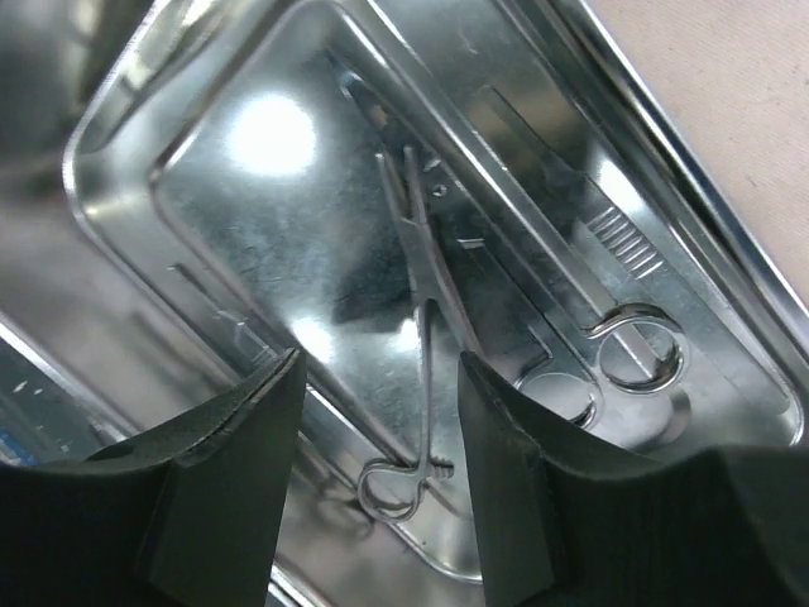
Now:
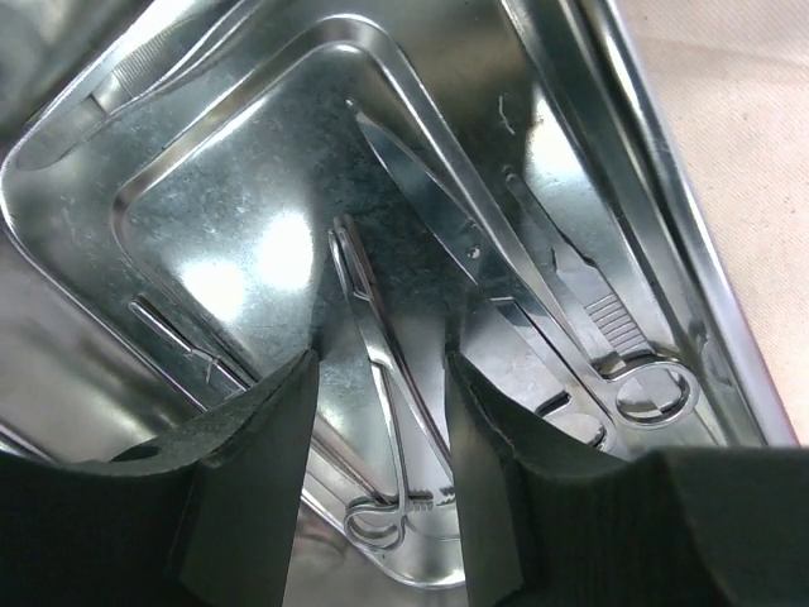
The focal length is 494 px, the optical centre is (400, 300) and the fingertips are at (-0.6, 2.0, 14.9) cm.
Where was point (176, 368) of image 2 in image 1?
[211, 332]
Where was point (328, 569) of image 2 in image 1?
[355, 539]
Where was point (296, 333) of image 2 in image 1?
[306, 284]
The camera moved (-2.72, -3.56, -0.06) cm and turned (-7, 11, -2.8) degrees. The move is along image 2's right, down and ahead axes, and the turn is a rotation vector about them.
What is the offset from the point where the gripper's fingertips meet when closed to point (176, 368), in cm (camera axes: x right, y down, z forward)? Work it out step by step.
Match in image 1: (211, 332)
Lens distortion: small
With the camera's turn undone = (211, 332) rotated by (7, -11, 2.8) degrees = (92, 259)
Disparity in y = 259 − 368 = -109 px
Pixels from centre = 259 − 300 = -41 px
Depth = (focal length × move down − pixels from centre × move ahead) ÷ disparity = (494 × (-3.56) − (-41) × (-0.06)) ÷ (-109) = (-1758.64 − 2.46) ÷ (-109) = -1761.1 ÷ (-109) = 16.2 cm
Right of the camera = (x − centre x) × depth ÷ focal length = (176 − 400) × 16.2 ÷ 494 = -7.3 cm
Down from the camera = (y − centre y) × depth ÷ focal length = (368 − 300) × 16.2 ÷ 494 = 2.2 cm
From the fingertips = (right, down, depth) − fingertips = (-7.3, 2.2, 16.2) − (-0.6, 2.0, 14.9) = (-6.7, 0.2, 1.3) cm
Between the fingers? no
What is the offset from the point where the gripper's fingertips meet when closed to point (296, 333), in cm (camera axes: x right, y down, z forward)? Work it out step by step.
Match in image 1: (306, 284)
Lens distortion: small
With the camera's turn undone = (306, 284) rotated by (7, -11, 2.8) degrees = (203, 213)
Disparity in y = 213 − 333 = -120 px
Pixels from centre = 213 − 300 = -87 px
Depth = (focal length × move down − pixels from centre × move ahead) ÷ disparity = (494 × (-3.56) − (-87) × (-0.06)) ÷ (-120) = (-1758.64 − 5.22) ÷ (-120) = -1763.86 ÷ (-120) = 14.7 cm
Right of the camera = (x − centre x) × depth ÷ focal length = (296 − 400) × 14.7 ÷ 494 = -3.1 cm
Down from the camera = (y − centre y) × depth ÷ focal length = (333 − 300) × 14.7 ÷ 494 = 1.0 cm
From the fingertips = (right, down, depth) − fingertips = (-3.1, 1.0, 14.7) − (-0.6, 2.0, 14.9) = (-2.5, -1.0, -0.2) cm
Between the fingers? maybe
